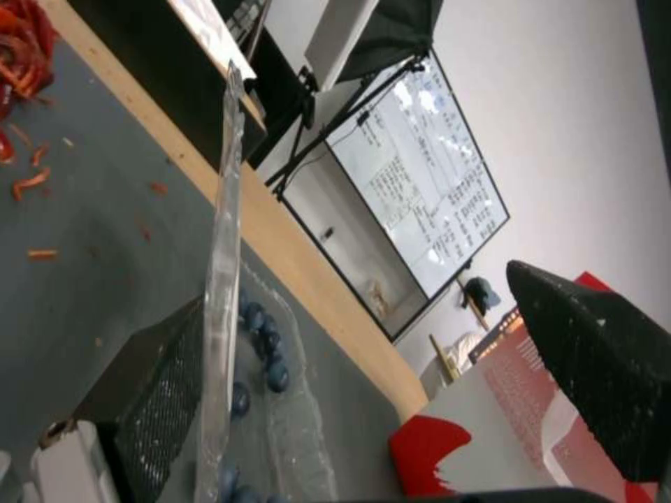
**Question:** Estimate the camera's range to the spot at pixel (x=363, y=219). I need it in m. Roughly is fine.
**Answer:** 3.03 m

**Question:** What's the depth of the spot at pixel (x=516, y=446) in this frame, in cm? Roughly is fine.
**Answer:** 35 cm

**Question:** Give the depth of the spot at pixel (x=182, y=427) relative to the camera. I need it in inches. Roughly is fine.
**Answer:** 4 in

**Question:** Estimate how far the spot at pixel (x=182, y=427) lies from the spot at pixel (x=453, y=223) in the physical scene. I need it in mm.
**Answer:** 3011 mm

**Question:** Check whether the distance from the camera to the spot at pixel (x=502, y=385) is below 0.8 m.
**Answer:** yes

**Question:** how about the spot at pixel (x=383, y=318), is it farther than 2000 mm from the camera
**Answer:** yes

